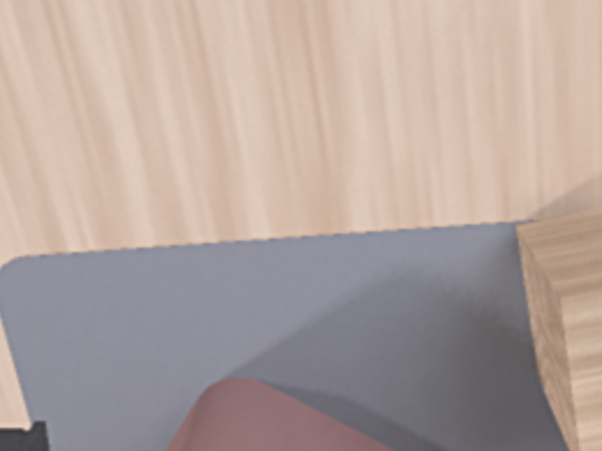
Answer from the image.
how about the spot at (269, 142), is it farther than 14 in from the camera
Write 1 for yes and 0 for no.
0
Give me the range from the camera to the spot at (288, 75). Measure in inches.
approx. 7.7 in
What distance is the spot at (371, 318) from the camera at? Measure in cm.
approx. 21.6 cm
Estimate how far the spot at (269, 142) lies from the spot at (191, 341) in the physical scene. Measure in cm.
approx. 6.4 cm
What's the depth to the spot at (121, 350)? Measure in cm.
approx. 22.5 cm
